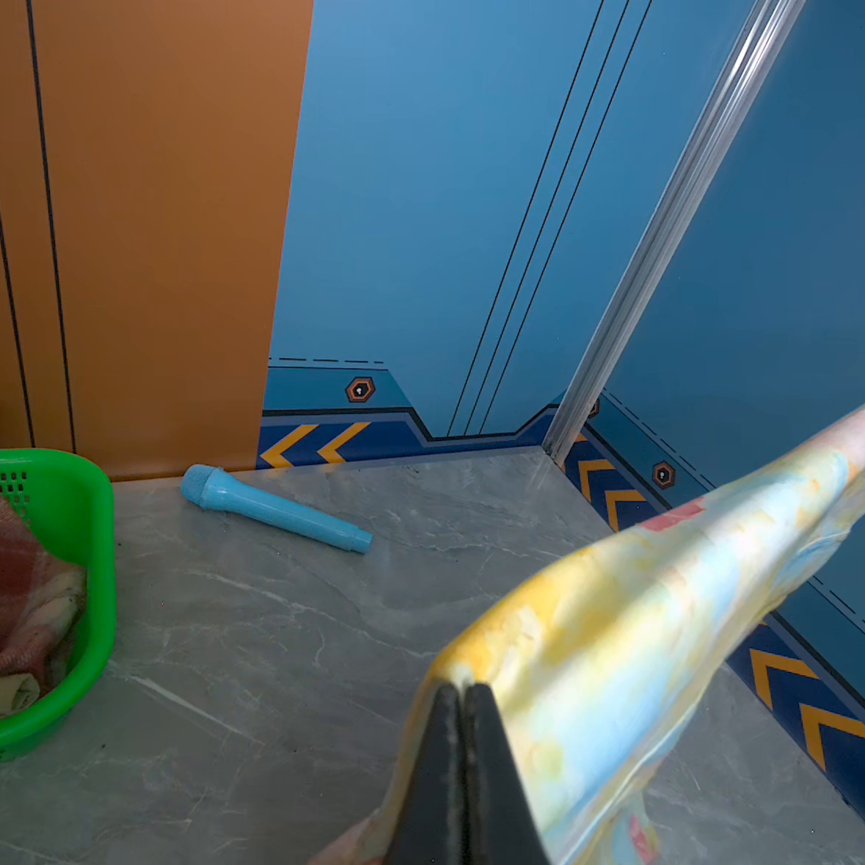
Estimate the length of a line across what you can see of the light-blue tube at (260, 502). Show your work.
True size ~ 22.9 cm
Edge pixels: (183, 480), (372, 535)
Size in pixels = sqrt((372 - 183)**2 + (535 - 480)**2) = 197 px
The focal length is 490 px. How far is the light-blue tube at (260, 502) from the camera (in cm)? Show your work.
Distance = focal length * true size / size in pixels = 490 * 22.9 / 197 = 57.0 cm
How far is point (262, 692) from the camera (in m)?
0.468
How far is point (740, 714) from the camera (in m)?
0.641
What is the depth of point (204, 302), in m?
0.549
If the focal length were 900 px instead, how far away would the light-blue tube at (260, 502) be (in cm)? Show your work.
Distance = focal length * true size / size in pixels = 900 * 22.9 / 197 = 104.6 cm
